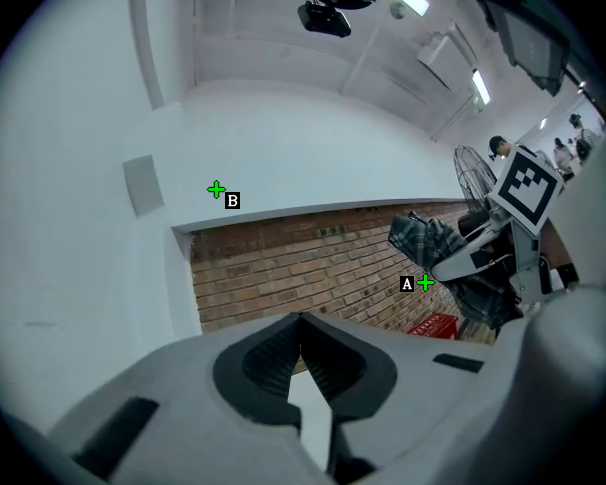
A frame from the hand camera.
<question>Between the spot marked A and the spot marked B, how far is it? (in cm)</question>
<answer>155.1 cm.</answer>
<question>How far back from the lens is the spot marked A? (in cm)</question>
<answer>100.9 cm.</answer>
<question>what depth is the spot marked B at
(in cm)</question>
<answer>62.5 cm.</answer>
